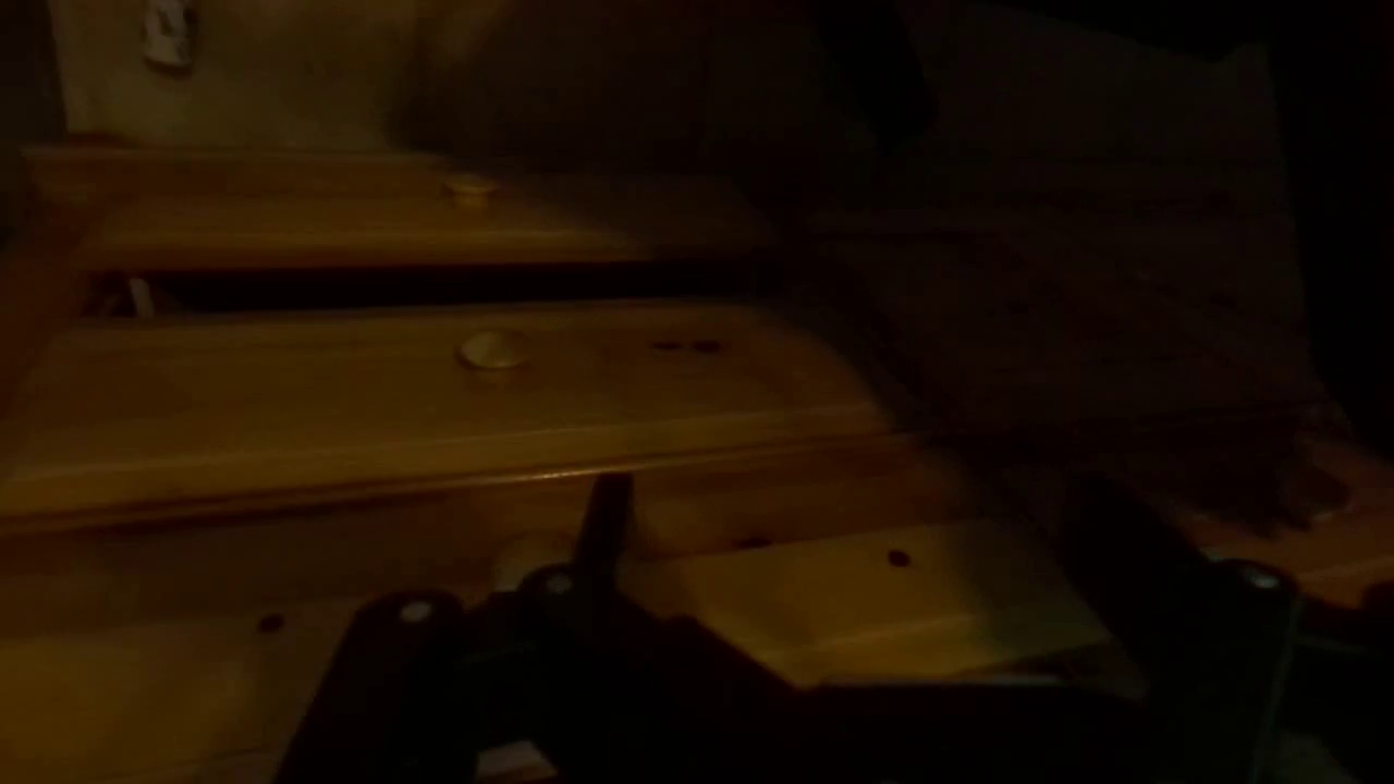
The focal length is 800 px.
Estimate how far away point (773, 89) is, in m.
0.93
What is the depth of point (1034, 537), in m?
0.43
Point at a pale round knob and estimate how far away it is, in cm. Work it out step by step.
Location: (496, 350)
Opposite edges: (457, 350), (529, 350)
Apparent size = 529 - 457 = 72 px
True size: about 4.7 cm
Depth = focal length * true size / apparent size = 800 * 4.7 / 72 = 52.2 cm
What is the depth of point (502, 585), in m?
0.34
